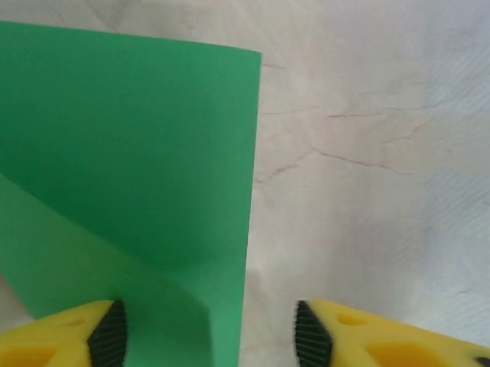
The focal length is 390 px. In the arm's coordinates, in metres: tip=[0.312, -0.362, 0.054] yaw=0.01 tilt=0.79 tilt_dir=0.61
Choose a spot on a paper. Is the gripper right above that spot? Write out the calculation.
Paper: pixel (91, 152)
Spot straight below the gripper: (159, 295)
Error right in the picture ≈ -0.016 m
Error up in the picture ≈ 0.040 m
Picture right, in the arm's axes = (cos(yaw), sin(yaw)) = (cos(0.01), sin(0.01)) = (1.000, 0.010)
Picture up, in the arm's axes = (-sin(yaw), cos(yaw)) = (-0.010, 1.000)
Move = error right · picture right + error up · picture up = -0.016 · (1.000, 0.010) + 0.040 · (-0.010, 1.000) = (-0.016, 0.040) m
Goal = tip + move = (0.312, -0.362) + (-0.016, 0.040) = (0.296, -0.322) m
Length of the move = √((-0.016)² + 0.040²) = 0.043 m
Lined up (within 0.02 m)? 0.043 ≥ 0.02, so no
